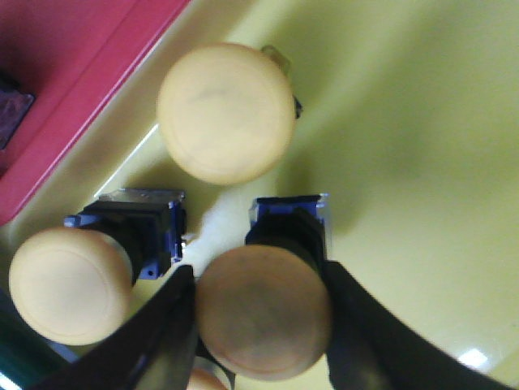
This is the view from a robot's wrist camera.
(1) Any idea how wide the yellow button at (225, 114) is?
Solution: roughly 38mm
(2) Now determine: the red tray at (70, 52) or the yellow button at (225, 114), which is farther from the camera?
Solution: I'd go with the red tray.
